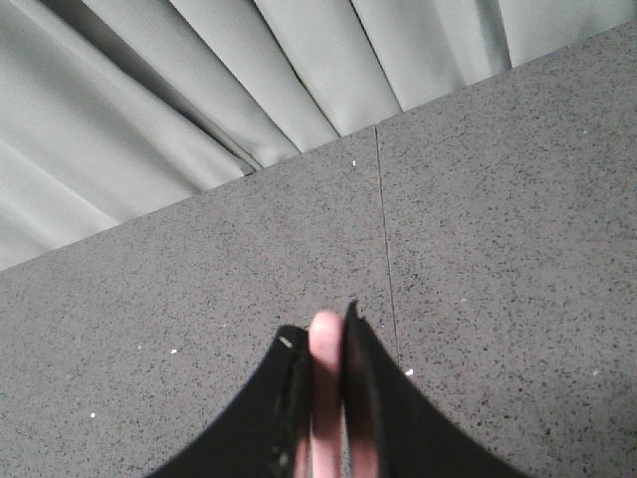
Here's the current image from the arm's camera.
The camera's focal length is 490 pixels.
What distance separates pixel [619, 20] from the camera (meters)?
0.435m
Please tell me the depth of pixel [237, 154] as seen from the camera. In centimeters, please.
54.8cm
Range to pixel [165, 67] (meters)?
0.454m
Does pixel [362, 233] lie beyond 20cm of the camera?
Yep
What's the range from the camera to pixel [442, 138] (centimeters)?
45.1cm
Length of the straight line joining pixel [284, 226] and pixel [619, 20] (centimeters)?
35.2cm
